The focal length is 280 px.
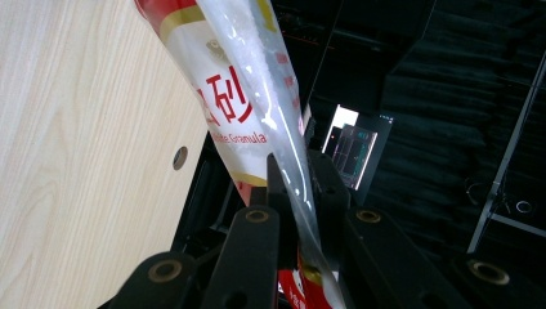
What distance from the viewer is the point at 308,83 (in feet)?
3.868

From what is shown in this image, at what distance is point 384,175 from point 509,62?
0.985 m

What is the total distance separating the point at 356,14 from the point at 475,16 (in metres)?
0.874

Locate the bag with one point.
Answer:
(232, 97)

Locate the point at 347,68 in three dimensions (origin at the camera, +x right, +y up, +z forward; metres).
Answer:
(0.457, 0.523, 1.712)

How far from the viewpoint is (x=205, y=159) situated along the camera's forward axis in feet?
4.156

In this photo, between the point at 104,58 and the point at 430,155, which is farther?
the point at 430,155

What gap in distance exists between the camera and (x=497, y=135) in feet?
5.531

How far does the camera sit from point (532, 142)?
1.651m

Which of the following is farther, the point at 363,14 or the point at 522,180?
the point at 522,180

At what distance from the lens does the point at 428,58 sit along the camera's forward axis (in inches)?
68.34

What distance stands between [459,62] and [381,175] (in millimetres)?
835

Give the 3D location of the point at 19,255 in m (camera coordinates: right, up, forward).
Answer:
(-0.255, -0.103, 0.282)

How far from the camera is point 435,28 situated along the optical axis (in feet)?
5.653

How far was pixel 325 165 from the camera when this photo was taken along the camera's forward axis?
0.096 meters

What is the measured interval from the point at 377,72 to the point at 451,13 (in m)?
0.583

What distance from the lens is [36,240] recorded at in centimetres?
29.4

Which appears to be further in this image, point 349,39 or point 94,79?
point 349,39
